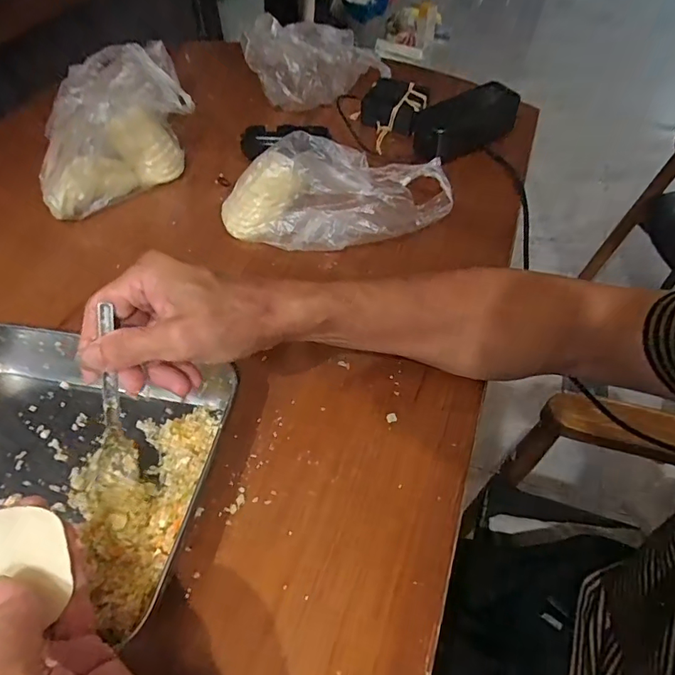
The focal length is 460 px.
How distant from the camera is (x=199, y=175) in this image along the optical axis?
589 millimetres

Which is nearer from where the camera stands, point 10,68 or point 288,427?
point 288,427

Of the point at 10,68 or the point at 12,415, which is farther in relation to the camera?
the point at 10,68

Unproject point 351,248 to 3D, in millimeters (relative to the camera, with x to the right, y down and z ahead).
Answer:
(15, -93, 482)

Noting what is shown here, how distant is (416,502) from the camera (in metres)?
0.331

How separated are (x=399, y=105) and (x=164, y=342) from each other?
518mm

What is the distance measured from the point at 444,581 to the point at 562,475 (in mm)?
1070

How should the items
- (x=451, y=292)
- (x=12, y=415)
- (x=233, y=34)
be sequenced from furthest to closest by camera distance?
(x=233, y=34)
(x=12, y=415)
(x=451, y=292)

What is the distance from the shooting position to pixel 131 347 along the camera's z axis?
27.1 cm

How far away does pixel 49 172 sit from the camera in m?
0.503

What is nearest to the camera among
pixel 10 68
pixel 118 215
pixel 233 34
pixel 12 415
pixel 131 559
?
pixel 131 559

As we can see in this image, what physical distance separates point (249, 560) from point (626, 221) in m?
1.394

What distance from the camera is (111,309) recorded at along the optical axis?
28.5 centimetres

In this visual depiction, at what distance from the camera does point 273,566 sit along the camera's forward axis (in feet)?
1.002

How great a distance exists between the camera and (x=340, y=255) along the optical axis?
0.486 metres

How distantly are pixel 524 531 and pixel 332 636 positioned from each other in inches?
17.86

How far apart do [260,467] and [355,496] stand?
7.4cm

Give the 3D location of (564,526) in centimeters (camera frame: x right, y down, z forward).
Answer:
(31.8, 26.5, 65.0)

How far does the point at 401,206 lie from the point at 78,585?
440 mm

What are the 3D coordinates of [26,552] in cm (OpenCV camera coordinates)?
(-15.6, 10.8, 23.3)

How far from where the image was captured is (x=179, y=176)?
581mm

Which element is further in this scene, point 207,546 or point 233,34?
point 233,34

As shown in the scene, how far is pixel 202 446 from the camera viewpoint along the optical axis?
0.352 meters
